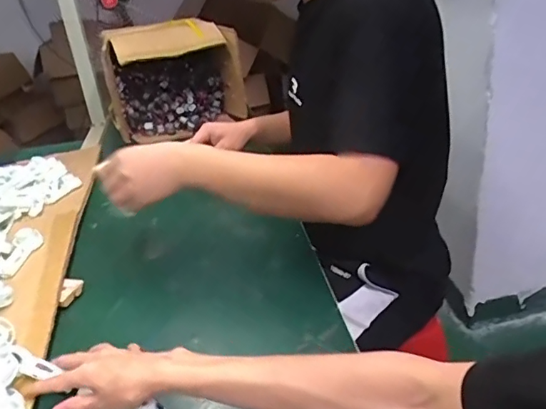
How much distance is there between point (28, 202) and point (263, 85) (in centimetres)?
206.2

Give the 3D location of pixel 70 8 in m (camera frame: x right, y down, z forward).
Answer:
(-0.482, -0.468, 1.212)

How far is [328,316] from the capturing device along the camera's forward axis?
0.631 metres

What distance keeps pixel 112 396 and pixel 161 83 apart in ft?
2.835

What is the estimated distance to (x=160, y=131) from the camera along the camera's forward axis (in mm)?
1209

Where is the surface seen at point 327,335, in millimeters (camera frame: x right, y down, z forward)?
(64, 153, 596)

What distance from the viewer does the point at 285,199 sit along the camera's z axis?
0.684 meters

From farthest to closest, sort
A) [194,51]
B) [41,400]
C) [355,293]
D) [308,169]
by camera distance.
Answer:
1. [194,51]
2. [355,293]
3. [308,169]
4. [41,400]

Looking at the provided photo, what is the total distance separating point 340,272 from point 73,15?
0.885m

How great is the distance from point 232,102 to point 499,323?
40.02 inches

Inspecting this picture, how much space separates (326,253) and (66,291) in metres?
0.426

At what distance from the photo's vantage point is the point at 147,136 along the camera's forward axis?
120.6 centimetres

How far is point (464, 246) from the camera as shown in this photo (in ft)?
4.868

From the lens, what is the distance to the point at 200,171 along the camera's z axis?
69.4 cm

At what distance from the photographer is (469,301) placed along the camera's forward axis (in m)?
1.513

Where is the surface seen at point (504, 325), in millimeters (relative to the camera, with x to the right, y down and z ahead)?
(676, 356, 1491)

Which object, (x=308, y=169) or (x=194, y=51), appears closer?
(x=308, y=169)

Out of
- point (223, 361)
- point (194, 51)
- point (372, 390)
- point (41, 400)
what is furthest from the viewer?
point (194, 51)

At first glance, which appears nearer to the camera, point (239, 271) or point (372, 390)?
point (372, 390)

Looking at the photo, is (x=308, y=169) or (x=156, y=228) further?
(x=156, y=228)

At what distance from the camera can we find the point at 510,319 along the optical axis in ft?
4.959

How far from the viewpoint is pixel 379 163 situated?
0.626 meters

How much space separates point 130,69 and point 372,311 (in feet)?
2.629
